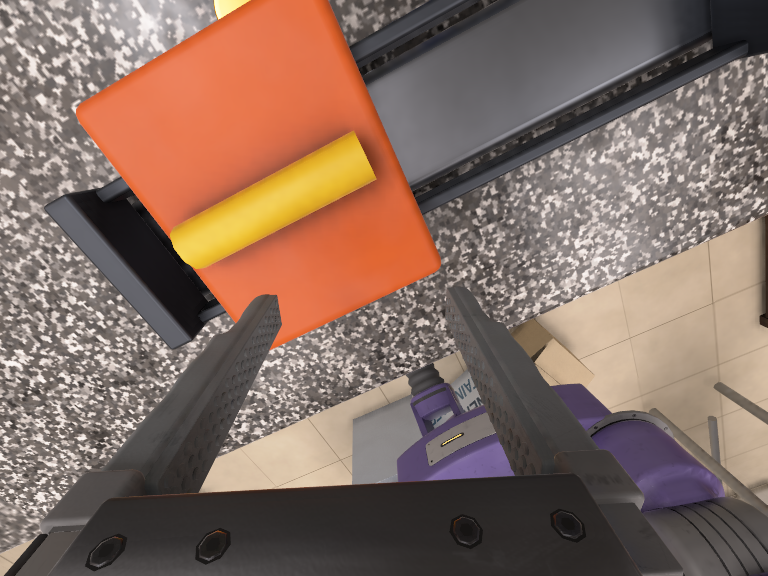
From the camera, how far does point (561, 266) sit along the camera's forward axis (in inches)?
12.76

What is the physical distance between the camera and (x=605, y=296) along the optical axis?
1.40m

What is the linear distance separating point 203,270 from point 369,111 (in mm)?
142

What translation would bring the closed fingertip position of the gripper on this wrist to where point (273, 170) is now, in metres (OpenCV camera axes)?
(-0.054, -0.077, 0.031)

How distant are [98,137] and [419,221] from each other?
0.608 feet

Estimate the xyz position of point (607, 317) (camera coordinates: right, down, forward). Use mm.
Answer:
(947, 125, 1446)

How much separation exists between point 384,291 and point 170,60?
0.17m

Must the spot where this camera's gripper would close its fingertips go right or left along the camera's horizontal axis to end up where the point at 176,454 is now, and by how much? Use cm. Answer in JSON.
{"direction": "left", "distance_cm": 3.8}

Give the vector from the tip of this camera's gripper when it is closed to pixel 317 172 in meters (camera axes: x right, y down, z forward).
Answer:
(-0.024, -0.069, 0.010)

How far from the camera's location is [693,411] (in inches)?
67.27

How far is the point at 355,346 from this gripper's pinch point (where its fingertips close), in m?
0.18

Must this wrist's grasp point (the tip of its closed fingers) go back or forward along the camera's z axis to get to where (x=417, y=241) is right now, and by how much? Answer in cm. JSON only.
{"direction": "forward", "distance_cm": 5.5}

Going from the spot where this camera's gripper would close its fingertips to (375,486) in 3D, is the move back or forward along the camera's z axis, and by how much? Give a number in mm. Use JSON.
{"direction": "back", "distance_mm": 110}

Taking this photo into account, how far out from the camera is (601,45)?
0.24 metres

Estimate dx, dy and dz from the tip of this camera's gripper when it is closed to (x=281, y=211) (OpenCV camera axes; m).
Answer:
(-0.045, -0.050, 0.016)

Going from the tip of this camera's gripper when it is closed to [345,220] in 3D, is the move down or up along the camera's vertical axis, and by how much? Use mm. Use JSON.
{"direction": "up", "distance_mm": 51}

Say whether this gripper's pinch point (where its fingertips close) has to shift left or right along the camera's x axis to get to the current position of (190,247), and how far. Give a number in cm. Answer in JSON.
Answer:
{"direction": "left", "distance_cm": 9.6}

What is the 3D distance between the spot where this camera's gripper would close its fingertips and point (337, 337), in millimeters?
177

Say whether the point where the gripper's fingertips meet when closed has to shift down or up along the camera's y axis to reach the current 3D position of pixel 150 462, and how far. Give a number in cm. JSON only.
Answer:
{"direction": "down", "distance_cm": 2.9}

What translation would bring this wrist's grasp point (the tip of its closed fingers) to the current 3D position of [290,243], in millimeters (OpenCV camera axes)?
(-49, -37, 49)
